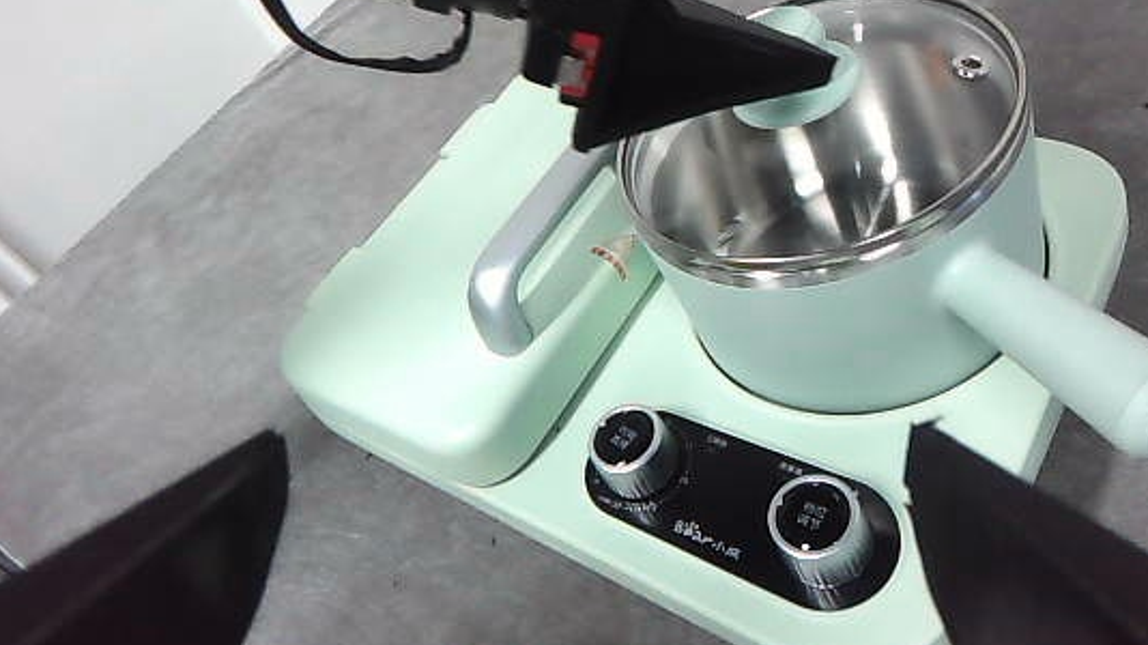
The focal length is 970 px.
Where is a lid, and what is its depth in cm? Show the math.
Location: (695, 209)
Opposite edges: (688, 268), (987, 16)
Size in the image = √((987 - 688)² + (268 - 16)²) = 391 px
Actual size ≈ 15.3 cm
Depth = focal length · actual size / size in the image = 970 · 15.3 / 391 = 38.0 cm
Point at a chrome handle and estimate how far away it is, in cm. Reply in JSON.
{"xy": [495, 284], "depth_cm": 42.2}
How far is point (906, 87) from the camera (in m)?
0.378
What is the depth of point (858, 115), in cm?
37.7
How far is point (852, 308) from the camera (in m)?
0.339
